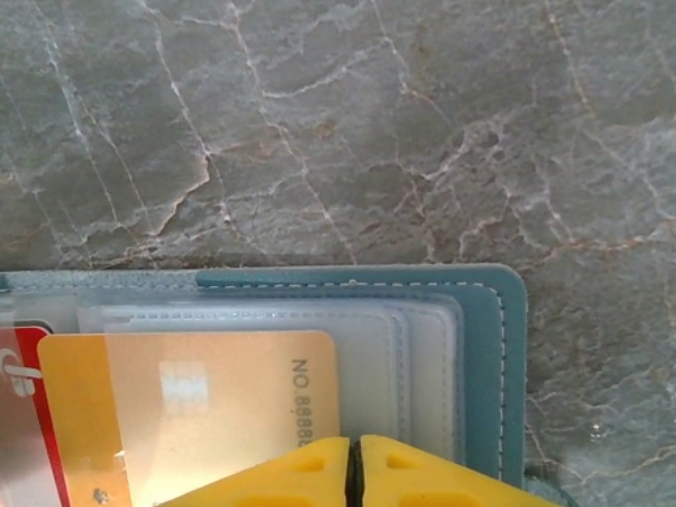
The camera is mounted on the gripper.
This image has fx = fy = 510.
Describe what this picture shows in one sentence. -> Yellow gripper fingers reach in from the bottom edge over an open teal card holder with clear plastic sleeves holding a gold card and a red one, on a grey veined stone-look surface.
Checking: how far is the card holder at <484, 316> from point <331, 237>? -> about 1.2 in
Using depth, how far is point <353, 75> from point <517, 285>? -> about 1.7 in
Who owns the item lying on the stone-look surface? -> Can't tell from the photo.
Please tell me the depth of the card holder at <484, 316> as seen from the camera. -> about 3.3 in
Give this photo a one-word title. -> Cards
